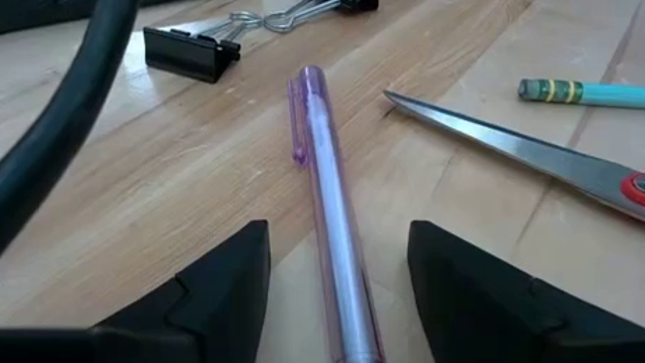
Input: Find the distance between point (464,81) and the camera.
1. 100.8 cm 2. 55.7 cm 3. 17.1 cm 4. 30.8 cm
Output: 3
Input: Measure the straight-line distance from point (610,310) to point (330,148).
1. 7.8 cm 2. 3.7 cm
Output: 1
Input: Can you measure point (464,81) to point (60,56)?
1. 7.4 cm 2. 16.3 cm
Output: 2
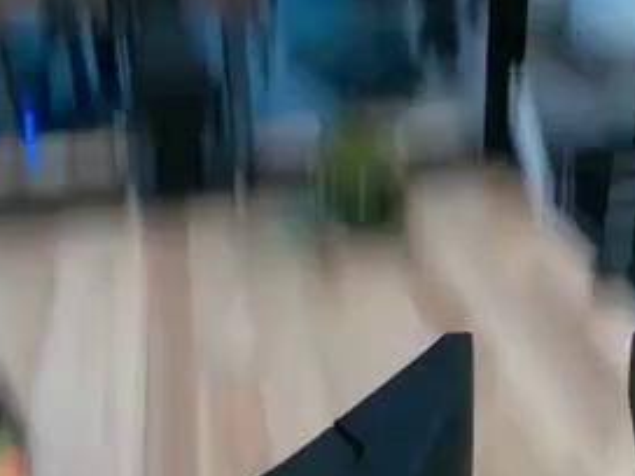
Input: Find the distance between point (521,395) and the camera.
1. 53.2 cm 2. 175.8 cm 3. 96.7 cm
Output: 1
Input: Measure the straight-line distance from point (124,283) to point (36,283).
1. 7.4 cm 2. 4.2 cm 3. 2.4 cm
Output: 1
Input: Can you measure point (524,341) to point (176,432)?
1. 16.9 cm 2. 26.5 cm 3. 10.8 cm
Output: 2
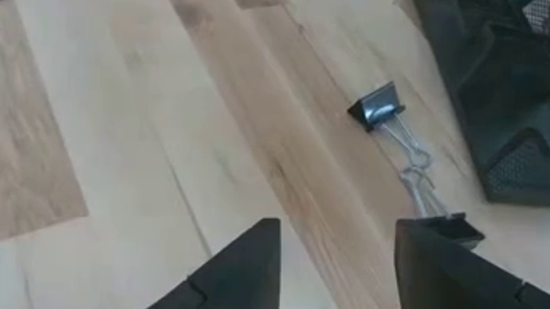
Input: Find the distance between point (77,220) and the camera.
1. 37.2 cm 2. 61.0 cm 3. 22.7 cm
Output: 3
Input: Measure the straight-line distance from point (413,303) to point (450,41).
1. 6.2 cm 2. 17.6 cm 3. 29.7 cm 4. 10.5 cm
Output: 3
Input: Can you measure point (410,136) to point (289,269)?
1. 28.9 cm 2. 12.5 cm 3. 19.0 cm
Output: 2
